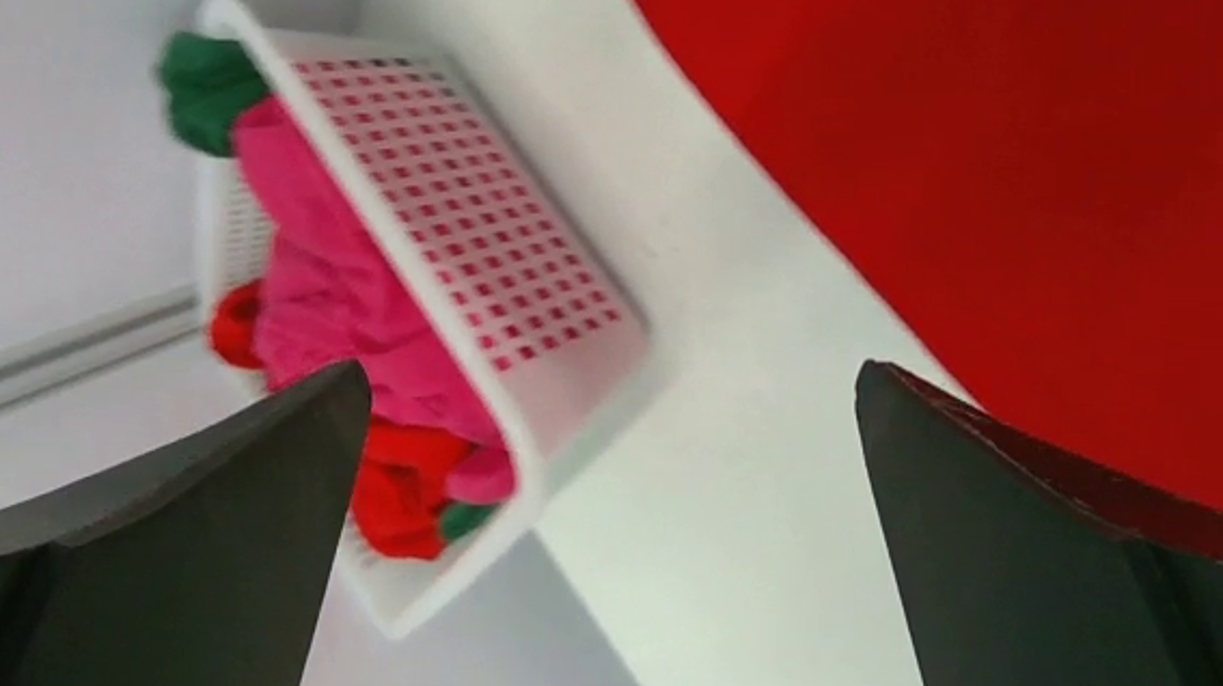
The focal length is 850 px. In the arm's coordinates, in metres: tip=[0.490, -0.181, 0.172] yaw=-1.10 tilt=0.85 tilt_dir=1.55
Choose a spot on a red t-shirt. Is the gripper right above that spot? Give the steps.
Red t-shirt: at (999, 52)
Going straight down, the gripper lands at: (996, 151)
Error right in the picture ≈ -0.006 m
Error up in the picture ≈ 0.028 m
Picture right, in the arm's axes = (cos(yaw), sin(yaw)) = (cos(-1.10), sin(-1.10)) = (0.454, -0.891)
Picture up, in the arm's axes = (-sin(yaw), cos(yaw)) = (0.891, 0.454)
Move = error right × picture right + error up × picture up = -0.006 × (0.454, -0.891) + 0.028 × (0.891, 0.454) = (0.022, 0.018) m
New position = tip + move = (0.490, -0.181) + (0.022, 0.018) = (0.512, -0.163) m
Length of the move = √(0.022² + 0.018²) = 0.028 m
Lined up (within 0.02 m)? 0.028 ≥ 0.02, so no
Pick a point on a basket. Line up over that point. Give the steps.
Basket: at (503, 270)
Going straight down, the gripper lands at: (996, 151)
Error right in the picture ≈ -0.164 m
Error up in the picture ≈ -0.082 m
Picture right, in the arm's axes = (cos(yaw), sin(yaw)) = (cos(-1.10), sin(-1.10)) = (0.454, -0.891)
Picture up, in the arm's axes = (-sin(yaw), cos(yaw)) = (0.891, 0.454)
Move = error right × picture right + error up × picture up = -0.164 × (0.454, -0.891) + (-0.082) × (0.891, 0.454) = (-0.148, 0.109) m
New position = tip + move = (0.490, -0.181) + (-0.148, 0.109) = (0.342, -0.072) m
Length of the move = √((-0.148)² + 0.109²) = 0.184 m
Lined up already (within 0.02 m)? 0.184 ≥ 0.02, so no
